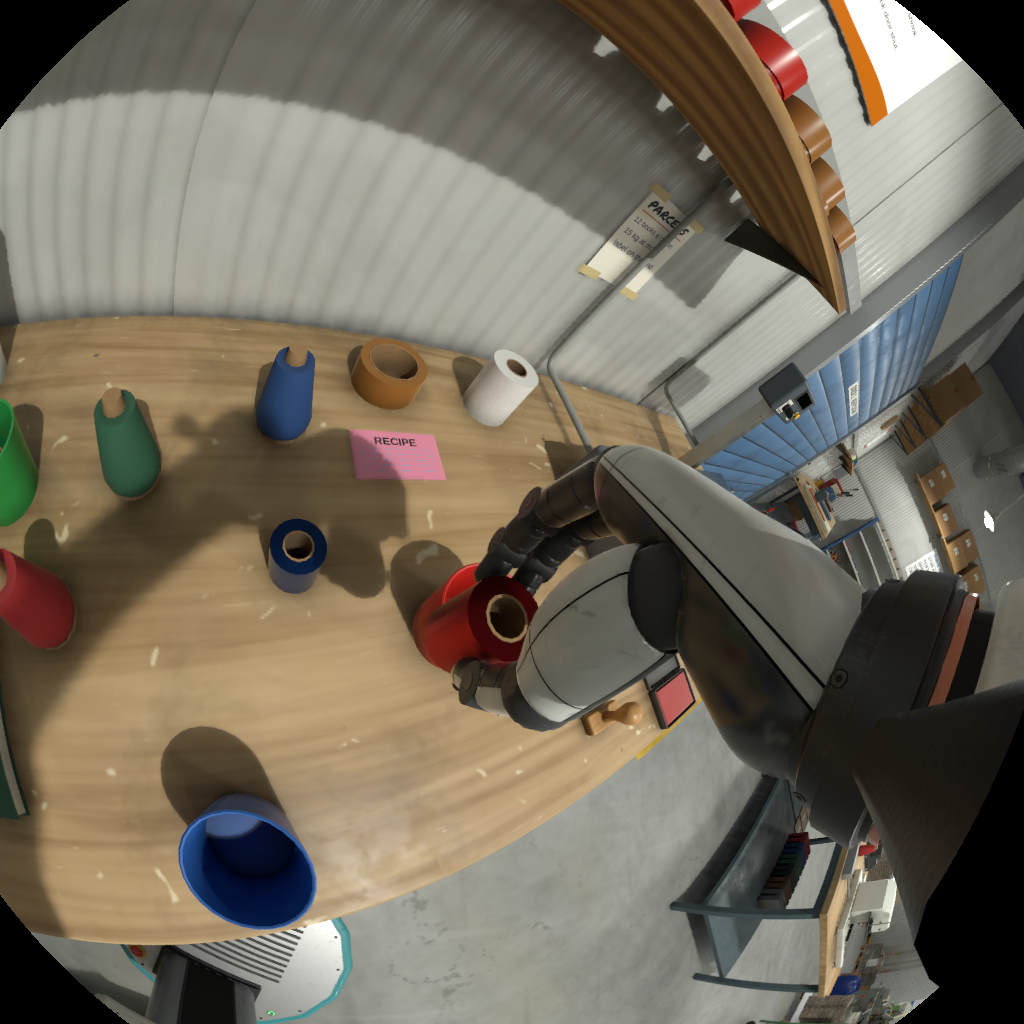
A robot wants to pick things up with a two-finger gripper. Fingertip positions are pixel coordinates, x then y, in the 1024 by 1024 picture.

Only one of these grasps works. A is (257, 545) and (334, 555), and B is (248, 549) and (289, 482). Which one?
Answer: A

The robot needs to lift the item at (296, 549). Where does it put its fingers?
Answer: [[259, 548], [331, 568]]

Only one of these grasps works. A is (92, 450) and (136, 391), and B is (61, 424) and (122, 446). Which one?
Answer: A

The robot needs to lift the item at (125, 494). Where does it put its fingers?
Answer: [[96, 456], [141, 390]]

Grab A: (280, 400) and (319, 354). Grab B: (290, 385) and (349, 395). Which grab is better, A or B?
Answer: A

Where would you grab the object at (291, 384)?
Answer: [[262, 371], [322, 382]]

